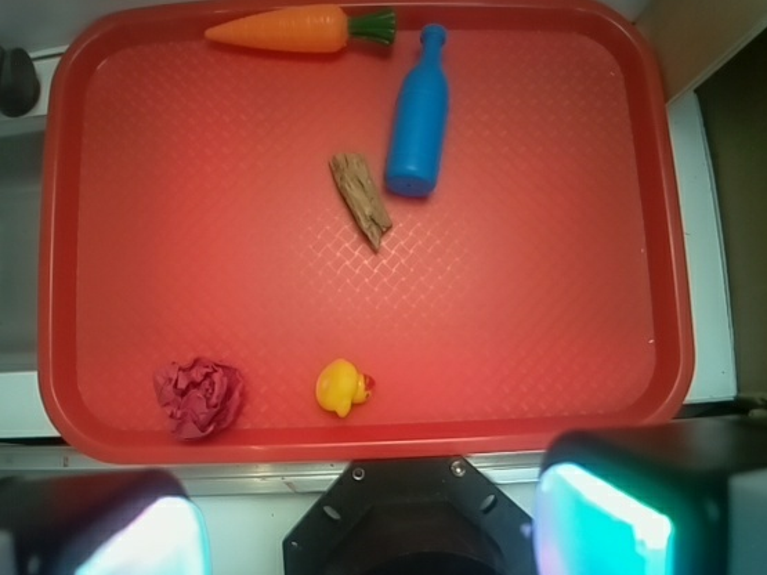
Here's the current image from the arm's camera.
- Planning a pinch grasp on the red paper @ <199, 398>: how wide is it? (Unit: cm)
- about 4.5 cm
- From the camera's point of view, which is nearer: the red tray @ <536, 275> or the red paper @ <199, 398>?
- the red paper
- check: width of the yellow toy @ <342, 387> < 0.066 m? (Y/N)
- Y
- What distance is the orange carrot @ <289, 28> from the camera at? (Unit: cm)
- about 26.3 cm
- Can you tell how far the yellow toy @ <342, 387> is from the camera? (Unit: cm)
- about 25.1 cm
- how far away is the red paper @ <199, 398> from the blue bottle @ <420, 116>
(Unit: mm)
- about 197 mm
